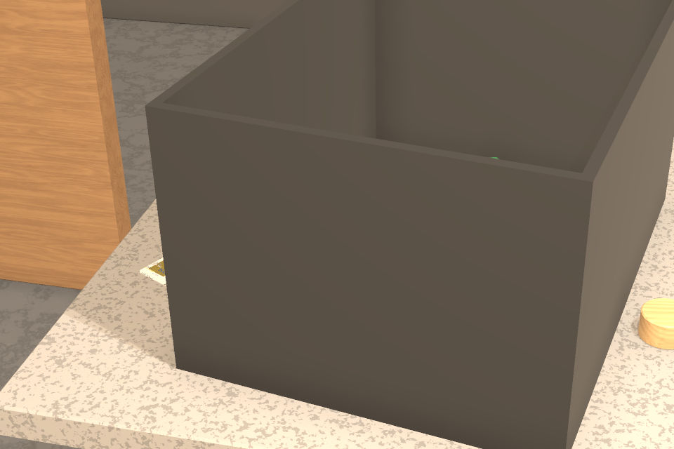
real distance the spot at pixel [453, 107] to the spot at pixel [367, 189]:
41.6 centimetres
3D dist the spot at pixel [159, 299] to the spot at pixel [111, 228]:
116.1 centimetres
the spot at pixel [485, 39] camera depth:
106.5 centimetres
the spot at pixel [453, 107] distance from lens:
111.3 centimetres
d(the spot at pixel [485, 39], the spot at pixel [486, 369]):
41.7 centimetres
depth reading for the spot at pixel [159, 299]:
95.2 centimetres
